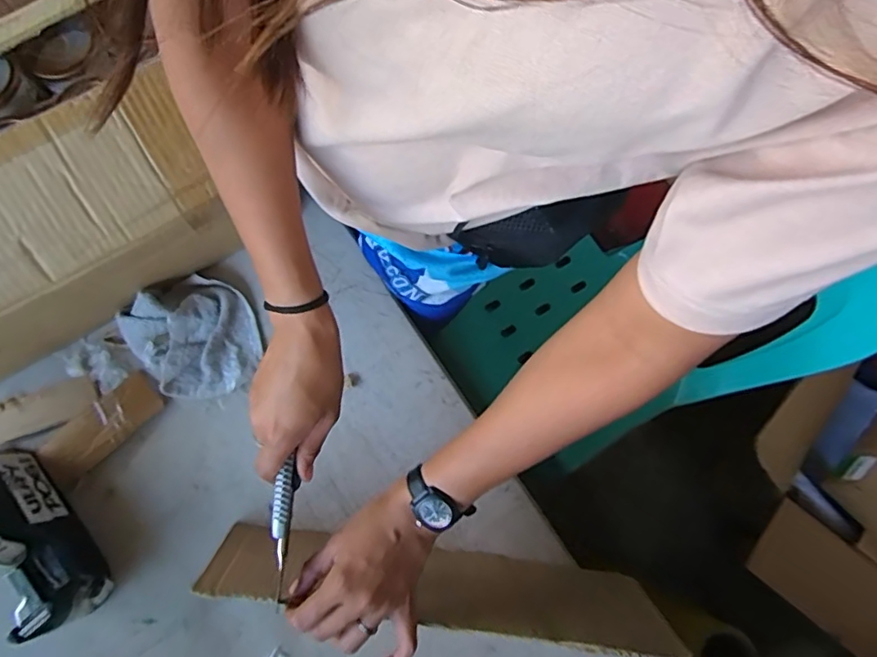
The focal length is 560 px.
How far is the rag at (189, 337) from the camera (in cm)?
62.8
